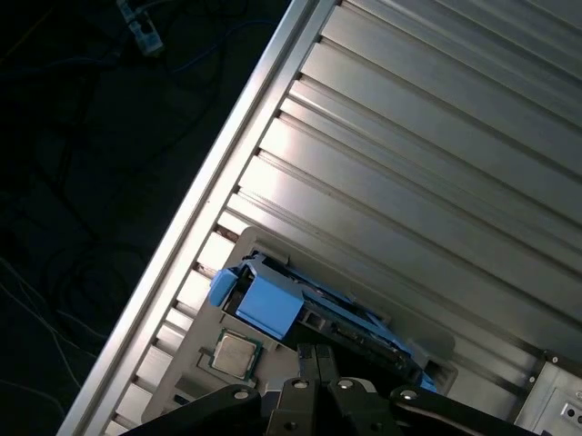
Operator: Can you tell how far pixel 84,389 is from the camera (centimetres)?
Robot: 32.8
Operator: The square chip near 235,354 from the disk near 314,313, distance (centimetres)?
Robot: 16.3
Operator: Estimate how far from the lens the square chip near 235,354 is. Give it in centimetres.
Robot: 31.0
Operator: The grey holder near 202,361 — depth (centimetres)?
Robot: 31.3
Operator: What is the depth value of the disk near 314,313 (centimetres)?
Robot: 17.6
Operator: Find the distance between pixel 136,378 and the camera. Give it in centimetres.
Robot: 33.2
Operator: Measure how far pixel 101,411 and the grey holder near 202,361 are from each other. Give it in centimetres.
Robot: 11.3
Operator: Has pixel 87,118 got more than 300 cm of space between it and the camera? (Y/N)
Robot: N.
